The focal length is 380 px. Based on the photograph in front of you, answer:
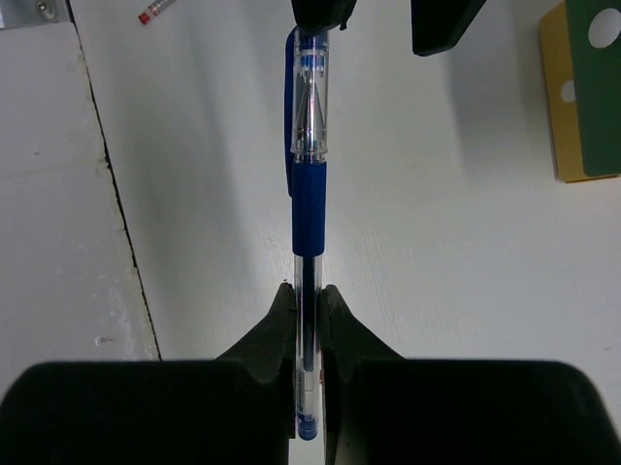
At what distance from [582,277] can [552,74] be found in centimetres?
23.1

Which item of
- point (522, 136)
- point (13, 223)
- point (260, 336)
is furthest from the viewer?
point (522, 136)

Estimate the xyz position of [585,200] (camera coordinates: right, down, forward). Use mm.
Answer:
(308, -43, 434)

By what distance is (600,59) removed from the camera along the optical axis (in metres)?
0.243

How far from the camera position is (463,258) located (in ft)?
1.348

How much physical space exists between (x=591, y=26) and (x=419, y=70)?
176mm

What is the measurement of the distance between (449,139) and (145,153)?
1.009ft

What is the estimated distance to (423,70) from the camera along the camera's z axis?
0.399 meters

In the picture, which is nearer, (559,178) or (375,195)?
(375,195)

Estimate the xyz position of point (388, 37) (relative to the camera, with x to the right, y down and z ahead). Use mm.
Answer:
(74, -207, 393)

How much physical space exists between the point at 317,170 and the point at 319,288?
1.56 inches

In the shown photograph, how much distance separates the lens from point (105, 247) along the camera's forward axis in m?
0.349

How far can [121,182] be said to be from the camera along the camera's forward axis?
0.353 metres

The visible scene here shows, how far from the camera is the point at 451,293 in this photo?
0.409 meters

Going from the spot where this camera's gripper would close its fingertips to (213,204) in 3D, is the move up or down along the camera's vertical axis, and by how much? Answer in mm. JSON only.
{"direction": "up", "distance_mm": 53}

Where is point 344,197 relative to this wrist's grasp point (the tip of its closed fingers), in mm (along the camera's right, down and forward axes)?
(31, -62, 239)

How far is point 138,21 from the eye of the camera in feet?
1.156

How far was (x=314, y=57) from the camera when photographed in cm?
10.0

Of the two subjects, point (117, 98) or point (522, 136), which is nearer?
point (117, 98)

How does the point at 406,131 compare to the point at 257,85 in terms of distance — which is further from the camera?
the point at 406,131

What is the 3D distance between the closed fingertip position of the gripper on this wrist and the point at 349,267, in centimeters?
24.5

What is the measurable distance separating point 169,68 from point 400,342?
35.6 cm

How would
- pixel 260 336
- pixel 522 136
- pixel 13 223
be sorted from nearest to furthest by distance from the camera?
1. pixel 260 336
2. pixel 13 223
3. pixel 522 136

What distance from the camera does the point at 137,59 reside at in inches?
13.90

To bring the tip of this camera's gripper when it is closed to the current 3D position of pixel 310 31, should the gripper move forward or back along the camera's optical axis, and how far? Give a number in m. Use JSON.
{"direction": "back", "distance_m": 0.057}

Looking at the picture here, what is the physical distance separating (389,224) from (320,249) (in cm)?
28.7

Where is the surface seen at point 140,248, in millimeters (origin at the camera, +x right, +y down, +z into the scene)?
(-166, 11, 357)
